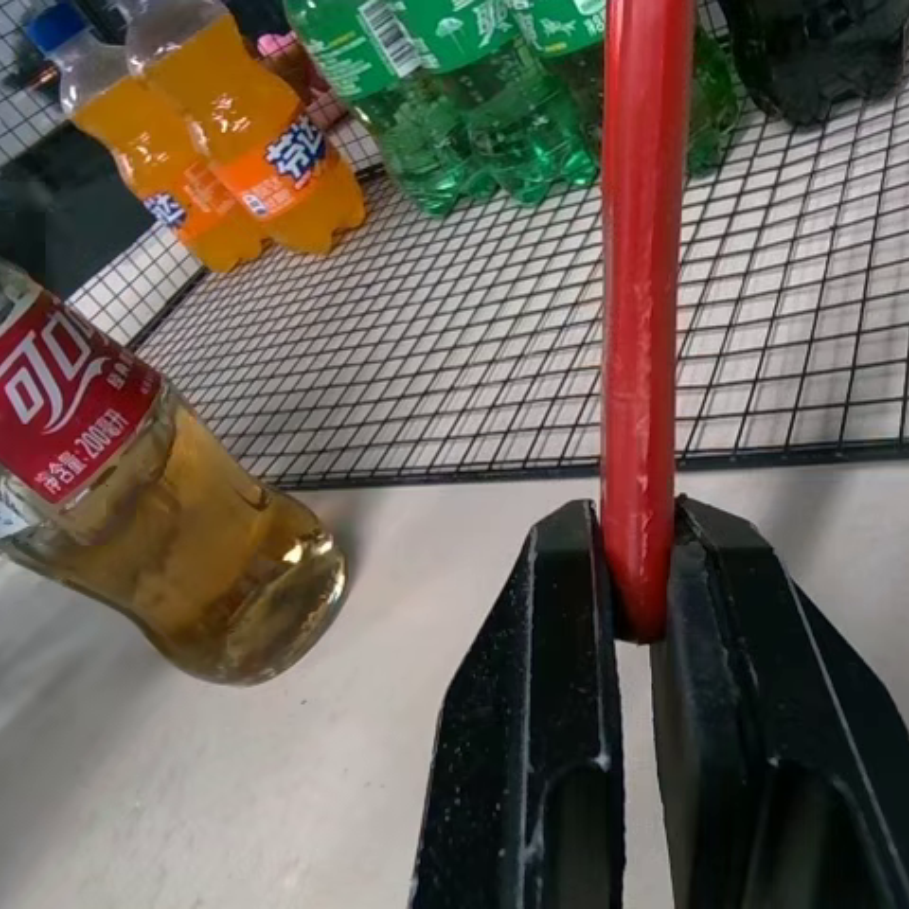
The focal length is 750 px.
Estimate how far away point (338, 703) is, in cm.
20.0
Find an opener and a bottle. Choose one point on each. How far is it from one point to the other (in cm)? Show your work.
Opener: at (646, 285), depth ~ 7.7 cm
Bottle: at (146, 514), depth ~ 18.1 cm
Offset in the image plane ~ 11.4 cm
Depth offset = 18.1 - 7.7 = 10.4 cm
Total distance = sqrt(offset in the image plane**2 + depth offset**2) = sqrt(11.4**2 + 10.4**2) = 15.4 cm
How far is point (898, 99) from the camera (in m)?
0.255
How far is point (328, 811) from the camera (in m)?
0.176
